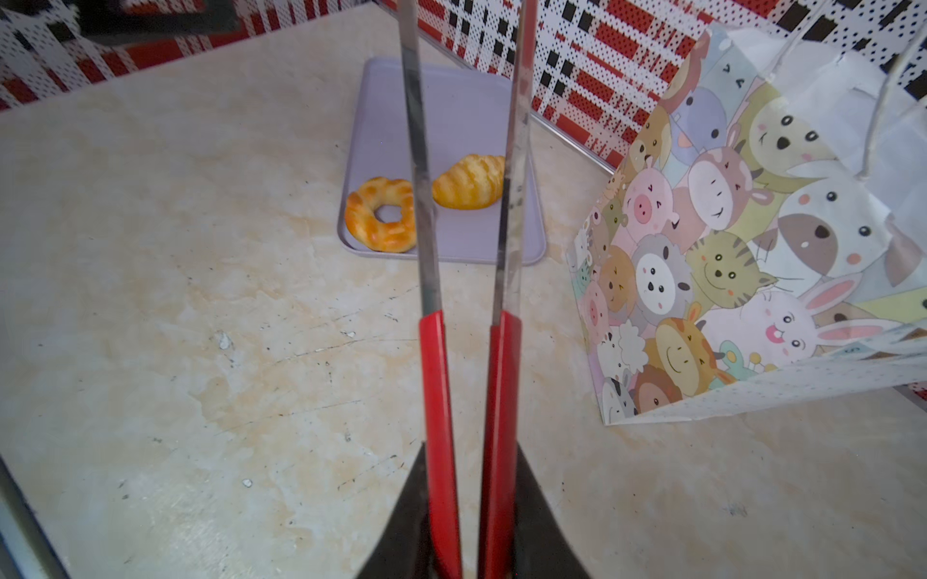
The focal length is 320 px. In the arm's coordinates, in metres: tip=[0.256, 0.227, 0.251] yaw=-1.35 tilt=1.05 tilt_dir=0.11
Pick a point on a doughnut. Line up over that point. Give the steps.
Doughnut: at (391, 238)
Spot straight below the gripper: (466, 468)
Gap right in the picture ≈ -0.052 m
Gap up in the picture ≈ 0.239 m
Picture right, in the arm's axes = (cos(yaw), sin(yaw)) = (cos(-1.35), sin(-1.35)) = (0.219, -0.976)
Picture up, in the arm's axes = (-sin(yaw), cos(yaw)) = (0.976, 0.219)
Move = gap right × picture right + gap up × picture up = -0.052 × (0.219, -0.976) + 0.239 × (0.976, 0.219) = (0.222, 0.103) m
Goal = tip + move = (0.256, 0.227) + (0.222, 0.103) = (0.478, 0.330) m
Distance to move = √(0.222² + 0.103²) = 0.245 m
Lined up already (within 0.02 m)? 0.245 ≥ 0.02, so no
